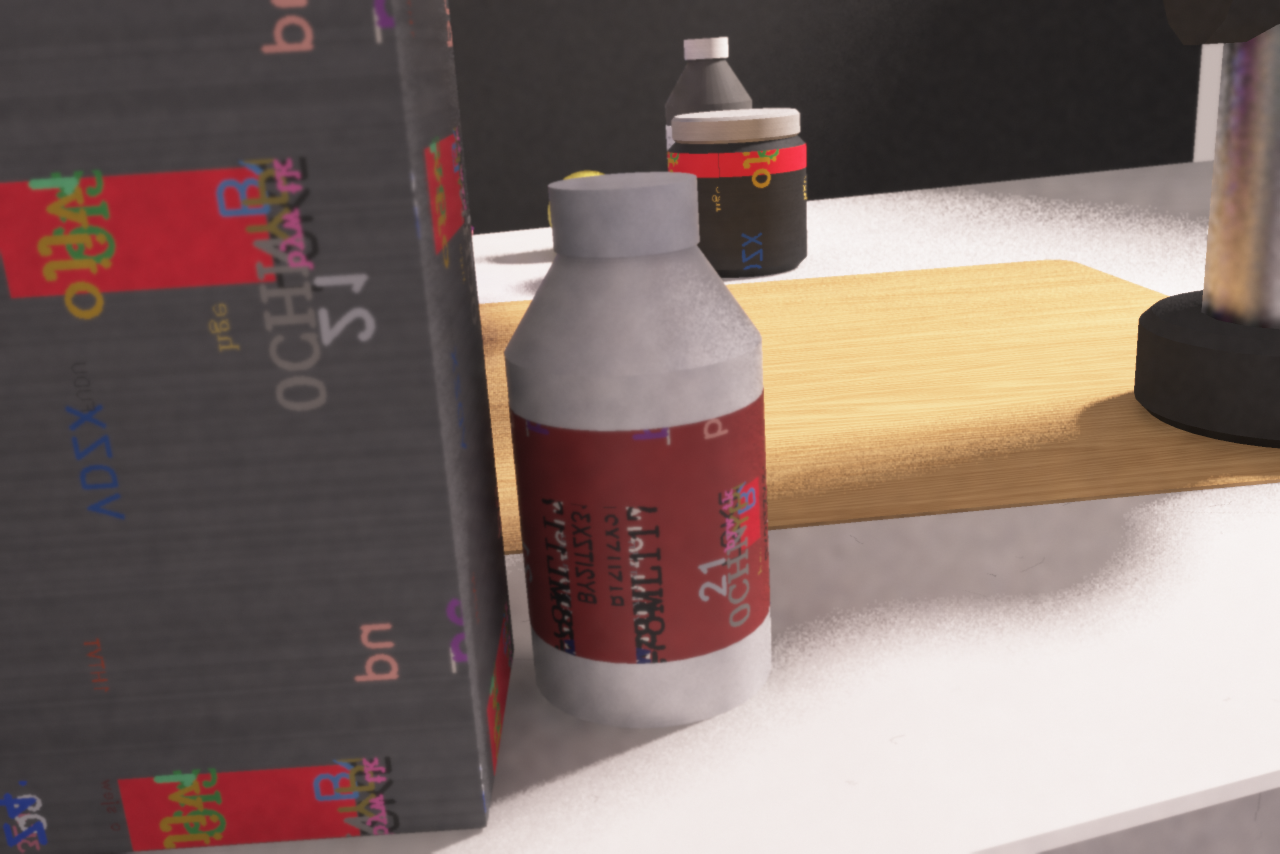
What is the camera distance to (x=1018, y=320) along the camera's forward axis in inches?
22.41

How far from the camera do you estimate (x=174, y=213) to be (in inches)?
7.26

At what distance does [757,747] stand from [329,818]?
0.273 ft

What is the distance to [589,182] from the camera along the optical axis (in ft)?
0.794

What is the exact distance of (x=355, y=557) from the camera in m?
0.202

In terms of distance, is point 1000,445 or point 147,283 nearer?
point 147,283

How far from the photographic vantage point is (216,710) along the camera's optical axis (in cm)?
21.0

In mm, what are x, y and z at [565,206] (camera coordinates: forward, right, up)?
(233, -15, 43)

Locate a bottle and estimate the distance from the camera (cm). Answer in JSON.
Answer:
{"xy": [640, 463], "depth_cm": 23.1}

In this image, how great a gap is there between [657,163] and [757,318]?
54.5 centimetres

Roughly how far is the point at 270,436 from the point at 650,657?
3.59 inches

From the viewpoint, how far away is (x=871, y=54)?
3.768ft

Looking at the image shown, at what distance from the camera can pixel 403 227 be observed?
186mm

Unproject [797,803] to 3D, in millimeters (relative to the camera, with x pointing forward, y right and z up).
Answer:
(221, 29, -70)

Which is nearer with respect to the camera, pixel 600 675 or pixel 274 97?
pixel 274 97

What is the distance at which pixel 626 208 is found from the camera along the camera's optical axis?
229 mm

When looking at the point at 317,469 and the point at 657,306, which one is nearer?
the point at 317,469
